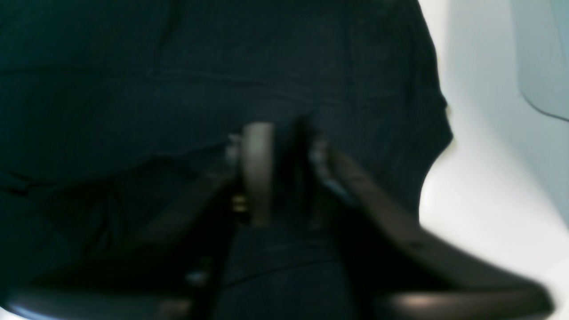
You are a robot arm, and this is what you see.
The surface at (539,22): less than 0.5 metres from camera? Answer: yes
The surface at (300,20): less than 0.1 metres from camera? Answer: no
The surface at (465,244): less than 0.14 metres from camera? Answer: no
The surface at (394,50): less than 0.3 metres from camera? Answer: yes
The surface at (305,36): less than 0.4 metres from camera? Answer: yes
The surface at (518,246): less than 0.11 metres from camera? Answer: no
